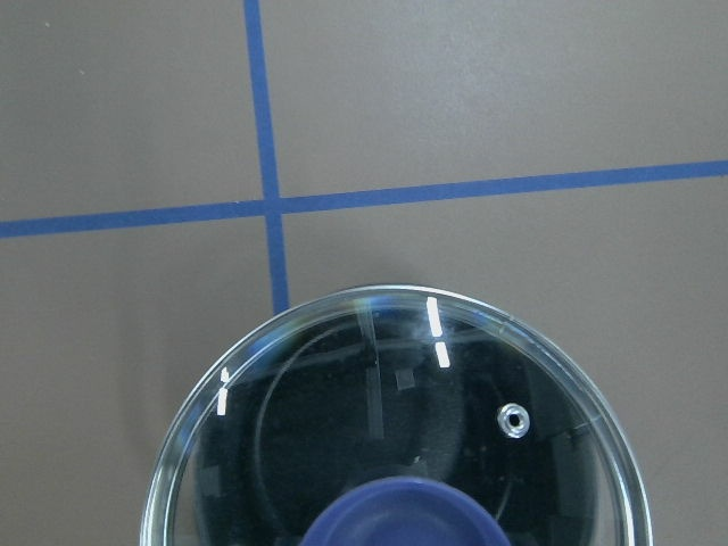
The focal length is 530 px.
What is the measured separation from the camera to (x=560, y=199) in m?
0.334

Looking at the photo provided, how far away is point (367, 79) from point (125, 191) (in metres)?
0.167

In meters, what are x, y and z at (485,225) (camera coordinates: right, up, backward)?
(0.076, 0.031, -0.330)

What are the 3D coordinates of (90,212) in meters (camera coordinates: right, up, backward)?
(-0.166, 0.038, -0.320)

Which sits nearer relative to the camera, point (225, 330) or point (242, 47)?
point (225, 330)

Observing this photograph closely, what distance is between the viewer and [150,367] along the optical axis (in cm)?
31.0

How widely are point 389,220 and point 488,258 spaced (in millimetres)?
66

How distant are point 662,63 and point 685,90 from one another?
2.3 cm

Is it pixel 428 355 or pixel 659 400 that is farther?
pixel 659 400

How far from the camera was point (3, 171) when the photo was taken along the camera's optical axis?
1.055 feet

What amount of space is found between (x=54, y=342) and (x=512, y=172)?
297mm

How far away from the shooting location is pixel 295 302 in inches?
12.57

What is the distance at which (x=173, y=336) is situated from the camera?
31.3cm

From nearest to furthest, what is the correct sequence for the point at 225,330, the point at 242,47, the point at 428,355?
the point at 428,355
the point at 225,330
the point at 242,47

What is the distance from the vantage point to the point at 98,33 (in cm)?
33.5

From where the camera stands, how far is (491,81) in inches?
13.47

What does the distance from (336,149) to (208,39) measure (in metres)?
0.109

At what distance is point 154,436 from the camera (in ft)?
1.004

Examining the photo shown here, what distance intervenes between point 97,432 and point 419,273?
0.690ft

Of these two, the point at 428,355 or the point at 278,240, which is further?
the point at 278,240

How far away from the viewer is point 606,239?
0.332 meters

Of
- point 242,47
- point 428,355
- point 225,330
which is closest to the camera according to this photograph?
point 428,355

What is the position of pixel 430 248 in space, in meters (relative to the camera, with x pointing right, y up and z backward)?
(0.041, 0.017, -0.327)
